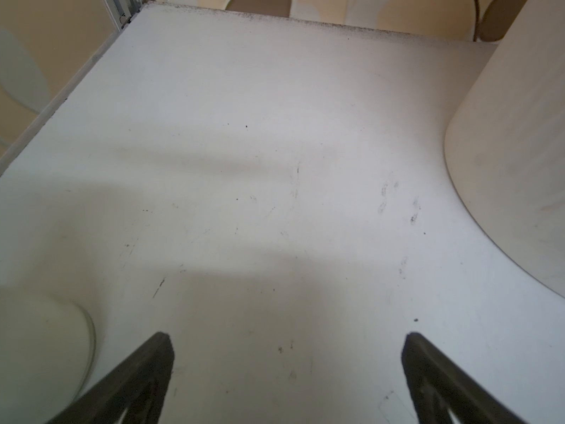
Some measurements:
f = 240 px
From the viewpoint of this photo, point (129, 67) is 25.2 cm away.
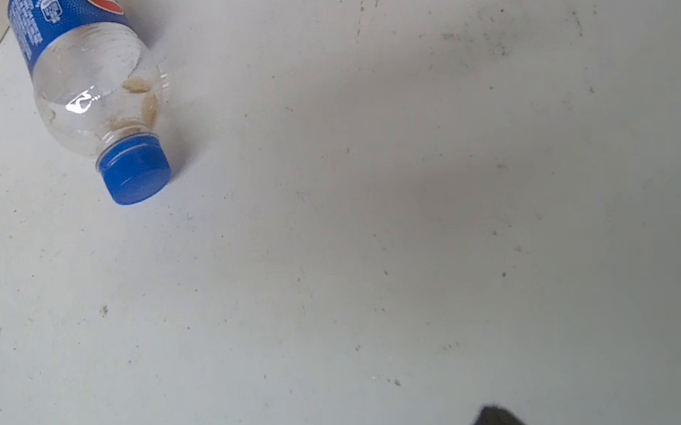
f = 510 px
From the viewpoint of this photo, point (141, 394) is 23.6 cm away.
